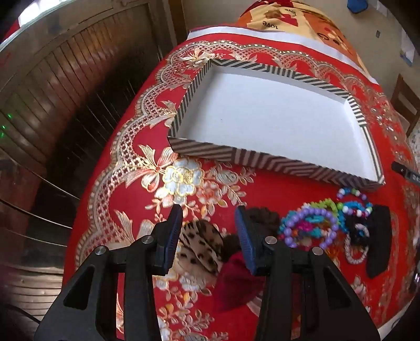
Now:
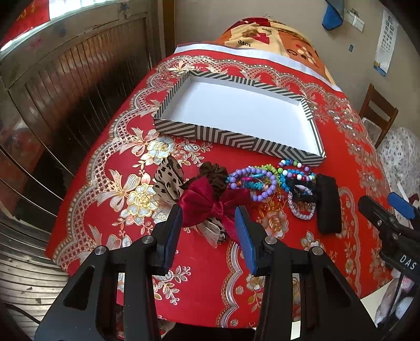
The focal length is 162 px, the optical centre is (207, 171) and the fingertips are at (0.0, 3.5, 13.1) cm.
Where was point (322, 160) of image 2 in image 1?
[380, 187]
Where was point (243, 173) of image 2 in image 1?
[301, 218]
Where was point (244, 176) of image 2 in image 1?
[301, 223]
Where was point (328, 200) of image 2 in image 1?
[381, 237]
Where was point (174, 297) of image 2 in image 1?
out of view
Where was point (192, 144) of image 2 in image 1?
[228, 171]
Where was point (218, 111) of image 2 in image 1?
[256, 115]
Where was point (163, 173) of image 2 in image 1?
[192, 241]
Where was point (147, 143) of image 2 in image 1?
[162, 170]
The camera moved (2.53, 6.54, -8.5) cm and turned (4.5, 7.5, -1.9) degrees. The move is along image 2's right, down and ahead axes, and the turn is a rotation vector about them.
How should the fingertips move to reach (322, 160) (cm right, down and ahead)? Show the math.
Match in image 1: (380, 187)
Lens distortion: too large to triangulate
Depth by eye ≈ 25.2 cm
Right of the camera ≈ 21.7 cm
Down from the camera ≈ -2.1 cm
Offset = (right, down, depth) − fingertips = (21.7, -2.1, 25.2) − (0.0, 3.5, 13.1) = (21.7, -5.6, 12.1) cm
If I closed now, would that point be between the fingertips? no
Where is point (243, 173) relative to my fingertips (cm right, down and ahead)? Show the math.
Match in image 1: (301, 218)
Lens distortion: too large to triangulate
Depth by eye ≈ 24.5 cm
Right of the camera = (x − centre x) × depth ÷ focal length = (243 − 207) × 24.5 ÷ 162 = 5.4 cm
Down from the camera = (y − centre y) × depth ÷ focal length = (173 − 171) × 24.5 ÷ 162 = 0.3 cm
Offset = (right, down, depth) − fingertips = (5.4, 0.3, 24.5) − (0.0, 3.5, 13.1) = (5.4, -3.2, 11.4) cm
If I closed now, would that point be between the fingertips? no
